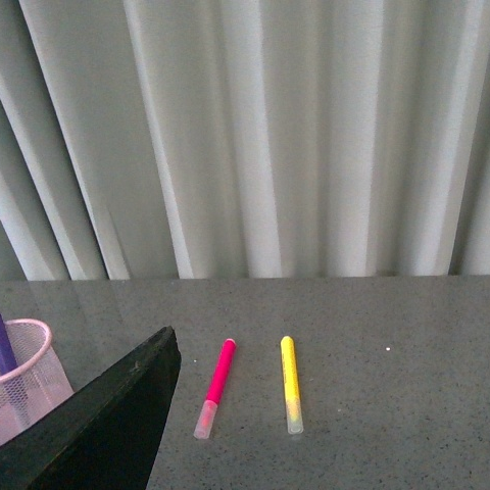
* **distance from fingertips to the pink pen at (204,426):** 36 cm
